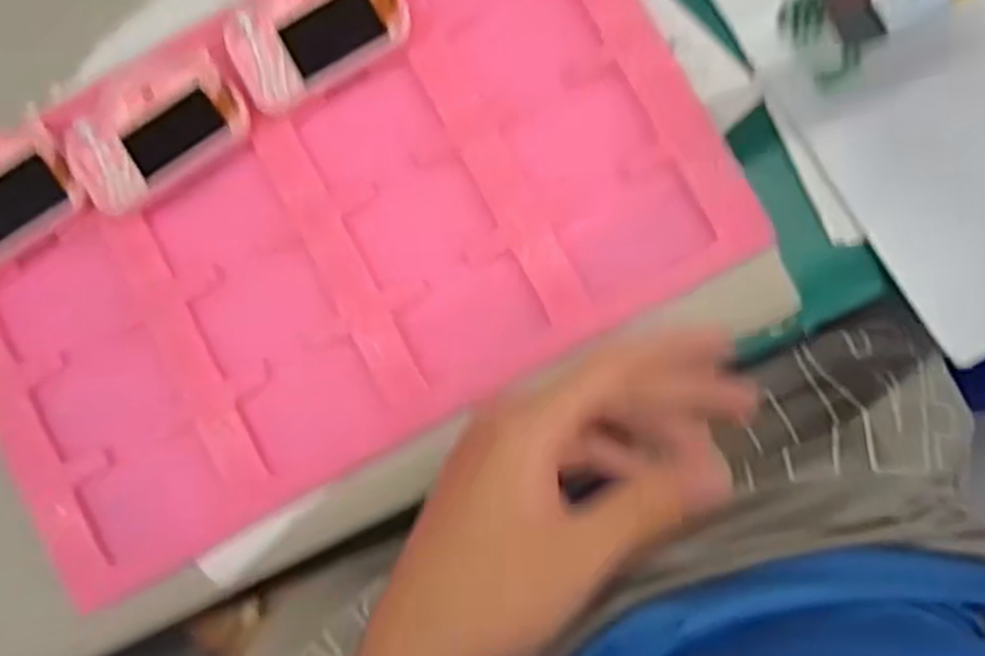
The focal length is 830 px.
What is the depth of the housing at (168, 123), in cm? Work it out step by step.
Opposite edges: (78, 185), (231, 83)
Real size: about 8.9 cm
Size in the image = sqrt((231 - 78)^2 + (185 - 83)^2) = 184 px
Distance from the camera = focal length * real size / size in the image = 830 * 8.9 / 184 = 40.1 cm
